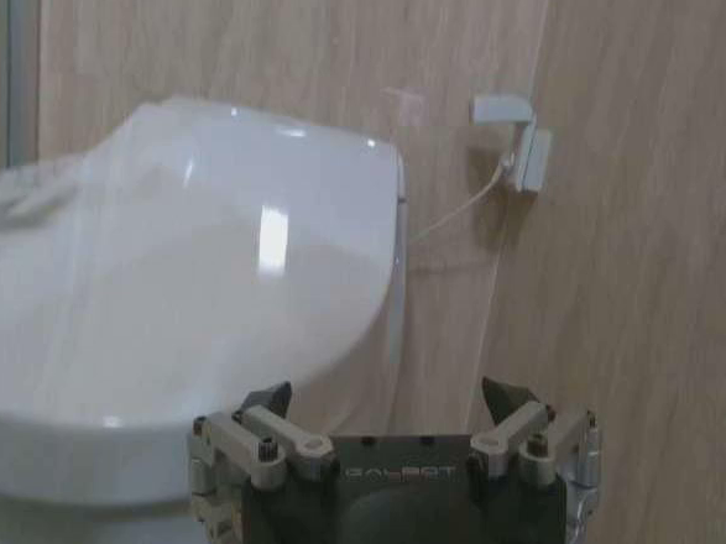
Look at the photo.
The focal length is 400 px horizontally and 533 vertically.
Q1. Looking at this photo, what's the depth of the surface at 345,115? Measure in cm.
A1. about 81.4 centimeters

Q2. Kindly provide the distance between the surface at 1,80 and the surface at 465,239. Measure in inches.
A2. about 35.1 inches

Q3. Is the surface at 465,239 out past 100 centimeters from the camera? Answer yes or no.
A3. no

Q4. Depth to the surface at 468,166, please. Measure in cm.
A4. about 79.7 centimeters

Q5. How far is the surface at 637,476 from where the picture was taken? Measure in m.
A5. about 0.356 meters

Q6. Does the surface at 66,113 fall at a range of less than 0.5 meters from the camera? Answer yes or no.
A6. no

